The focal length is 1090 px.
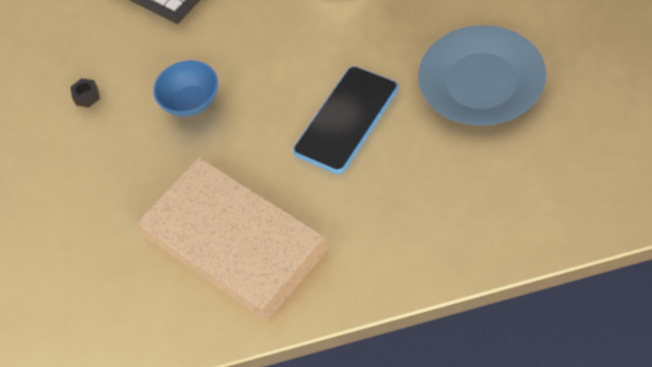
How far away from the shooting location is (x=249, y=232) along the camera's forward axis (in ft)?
3.980

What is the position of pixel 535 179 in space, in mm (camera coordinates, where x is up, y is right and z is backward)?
(5, 238, -1245)

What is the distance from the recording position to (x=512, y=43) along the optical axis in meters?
1.337

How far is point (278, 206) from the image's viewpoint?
1265 mm

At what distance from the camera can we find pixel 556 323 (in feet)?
6.129

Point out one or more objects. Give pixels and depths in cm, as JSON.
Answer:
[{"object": "plate", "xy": [481, 74], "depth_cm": 132.8}, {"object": "nut", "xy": [87, 97], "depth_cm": 136.5}, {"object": "phone", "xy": [346, 120], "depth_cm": 131.0}, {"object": "bowl", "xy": [185, 88], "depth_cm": 137.1}]

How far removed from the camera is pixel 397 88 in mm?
1329

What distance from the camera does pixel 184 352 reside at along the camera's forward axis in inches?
46.40

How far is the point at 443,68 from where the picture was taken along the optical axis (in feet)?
4.383

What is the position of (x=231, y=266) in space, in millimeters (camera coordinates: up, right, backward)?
(-91, -104, -1192)

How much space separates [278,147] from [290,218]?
12.6 cm

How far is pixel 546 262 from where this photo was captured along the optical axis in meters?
1.187

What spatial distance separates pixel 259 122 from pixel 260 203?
0.461ft

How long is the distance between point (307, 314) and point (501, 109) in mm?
340
